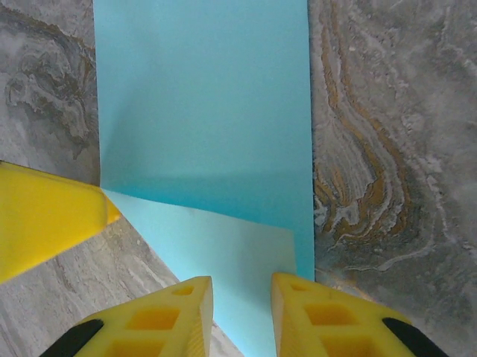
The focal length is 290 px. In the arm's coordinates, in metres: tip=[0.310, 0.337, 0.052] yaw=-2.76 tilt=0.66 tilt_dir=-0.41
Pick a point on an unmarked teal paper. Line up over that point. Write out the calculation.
Unmarked teal paper: pixel (239, 252)
Spot straight below the gripper: (278, 264)
Error right in the image ≈ -0.018 m
Error up in the image ≈ 0.003 m
Image right, in the arm's axes = (cos(yaw), sin(yaw)) = (cos(-2.76), sin(-2.76)) = (-0.928, -0.372)
Image up, in the arm's axes = (-sin(yaw), cos(yaw)) = (0.372, -0.928)
Move = error right * image right + error up * image up = -0.018 * (-0.928, -0.372) + 0.003 * (0.372, -0.928) = (0.018, 0.004) m
Goal = tip + move = (0.310, 0.337) + (0.018, 0.004) = (0.328, 0.341) m
Distance to move = sqrt(0.018^2 + 0.004^2) = 0.018 m
Lined up to begin with (within 0.02 m)? 0.018 < 0.02, so yes
